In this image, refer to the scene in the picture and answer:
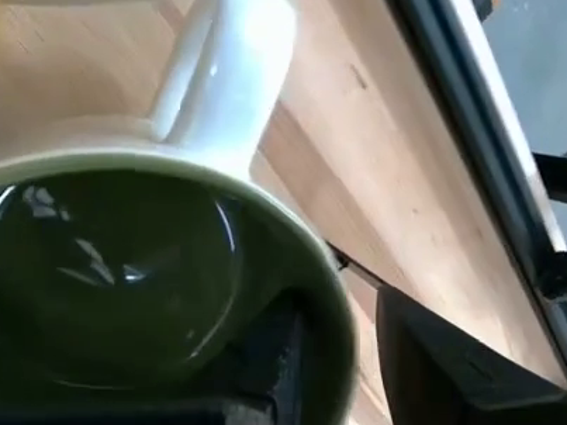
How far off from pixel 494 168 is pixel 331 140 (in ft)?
0.324

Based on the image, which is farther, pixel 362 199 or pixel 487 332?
pixel 487 332

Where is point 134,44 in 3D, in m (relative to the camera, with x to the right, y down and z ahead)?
(-0.056, -0.063, 0.175)

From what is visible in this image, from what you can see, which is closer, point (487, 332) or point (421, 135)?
point (421, 135)

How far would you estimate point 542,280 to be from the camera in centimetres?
27.9

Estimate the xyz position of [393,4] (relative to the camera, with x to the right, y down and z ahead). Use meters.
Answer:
(0.055, -0.103, 0.228)

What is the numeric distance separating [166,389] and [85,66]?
0.387 ft

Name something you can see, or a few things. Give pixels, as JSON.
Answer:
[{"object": "olive-green mug", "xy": [96, 269]}, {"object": "pale handle", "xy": [223, 59]}]

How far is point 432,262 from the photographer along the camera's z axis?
270 millimetres

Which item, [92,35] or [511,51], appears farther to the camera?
[511,51]

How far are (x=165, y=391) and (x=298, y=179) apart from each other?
0.119m

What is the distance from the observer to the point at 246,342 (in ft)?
0.245

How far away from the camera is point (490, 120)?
0.246m

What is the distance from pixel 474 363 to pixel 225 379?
3.7 centimetres

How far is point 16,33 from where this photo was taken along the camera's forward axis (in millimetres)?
159

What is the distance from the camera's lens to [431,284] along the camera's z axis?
273 mm

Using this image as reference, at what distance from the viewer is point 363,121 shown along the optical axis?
23.5 centimetres

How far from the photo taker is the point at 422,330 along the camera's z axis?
0.260 feet
